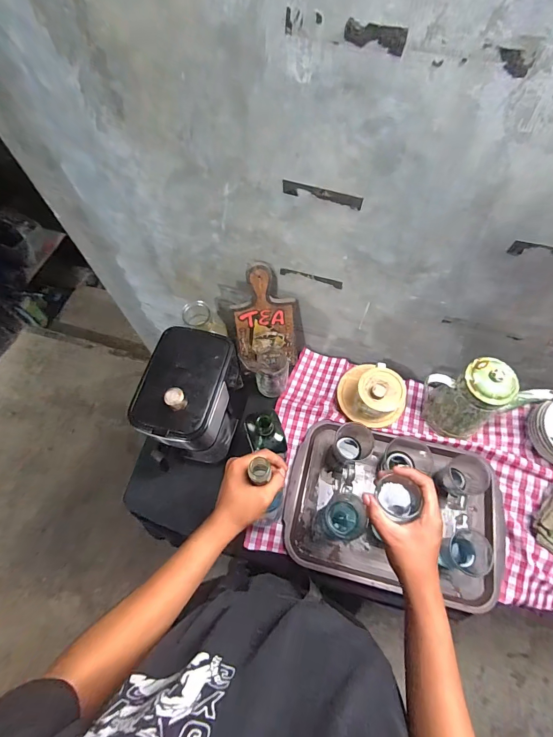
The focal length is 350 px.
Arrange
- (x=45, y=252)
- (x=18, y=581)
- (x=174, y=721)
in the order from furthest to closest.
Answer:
1. (x=45, y=252)
2. (x=18, y=581)
3. (x=174, y=721)

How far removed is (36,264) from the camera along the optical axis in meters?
2.230

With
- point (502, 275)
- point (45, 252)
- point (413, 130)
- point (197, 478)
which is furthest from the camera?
point (45, 252)

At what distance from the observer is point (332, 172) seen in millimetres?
488

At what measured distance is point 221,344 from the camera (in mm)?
618

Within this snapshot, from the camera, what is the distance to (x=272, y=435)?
0.624 metres

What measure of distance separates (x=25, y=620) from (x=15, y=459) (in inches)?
23.92

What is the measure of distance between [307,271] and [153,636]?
591 millimetres

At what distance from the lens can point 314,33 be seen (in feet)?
1.200

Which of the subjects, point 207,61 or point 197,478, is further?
point 197,478

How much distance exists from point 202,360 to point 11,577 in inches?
53.81

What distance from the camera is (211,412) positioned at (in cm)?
58.4

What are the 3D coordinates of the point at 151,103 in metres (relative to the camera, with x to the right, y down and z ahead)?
(-0.170, -0.363, 0.489)

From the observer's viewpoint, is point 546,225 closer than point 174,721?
No

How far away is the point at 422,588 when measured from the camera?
38.7cm

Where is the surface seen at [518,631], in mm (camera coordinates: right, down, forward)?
(865, 940, 1216)

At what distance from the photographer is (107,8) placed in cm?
40.5

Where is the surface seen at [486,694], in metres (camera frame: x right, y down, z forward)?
(0.709, 1.099, 1.152)

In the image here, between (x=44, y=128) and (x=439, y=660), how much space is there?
0.914m

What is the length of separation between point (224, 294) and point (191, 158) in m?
0.331

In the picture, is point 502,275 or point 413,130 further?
point 502,275

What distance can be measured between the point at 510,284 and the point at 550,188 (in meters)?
0.168

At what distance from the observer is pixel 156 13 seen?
397mm
